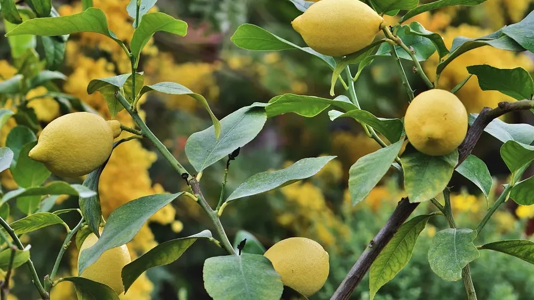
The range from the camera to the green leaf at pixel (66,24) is thirty-three inches.
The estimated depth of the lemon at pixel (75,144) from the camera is thirty-two inches.
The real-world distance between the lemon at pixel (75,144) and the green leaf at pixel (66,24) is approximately four inches.
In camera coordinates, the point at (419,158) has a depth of thirty-one inches.
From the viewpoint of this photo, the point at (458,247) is thirty-three inches away.
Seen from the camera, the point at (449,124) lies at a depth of thirty inches.
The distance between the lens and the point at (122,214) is thirty-three inches.
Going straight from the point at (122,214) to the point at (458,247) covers twelve inches.
